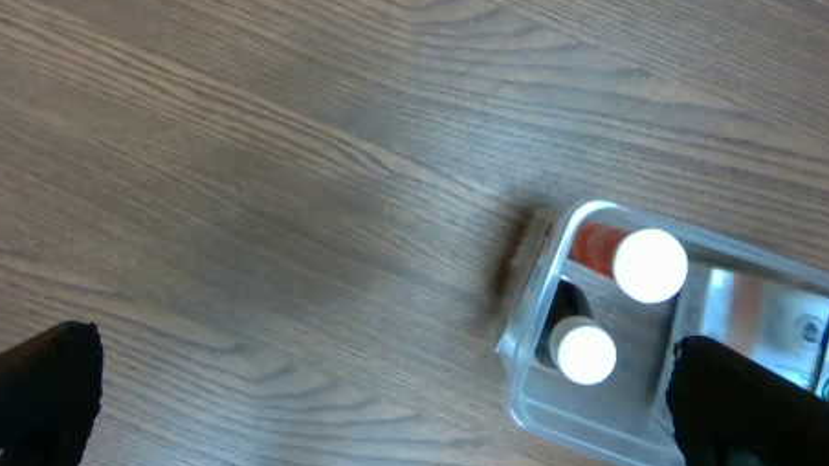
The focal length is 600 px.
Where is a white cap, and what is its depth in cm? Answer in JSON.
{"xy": [648, 255], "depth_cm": 27.7}
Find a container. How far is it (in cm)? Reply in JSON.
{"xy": [604, 419], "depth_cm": 41.5}
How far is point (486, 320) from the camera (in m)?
0.414
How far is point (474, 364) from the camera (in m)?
0.412
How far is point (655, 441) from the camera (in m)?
0.418
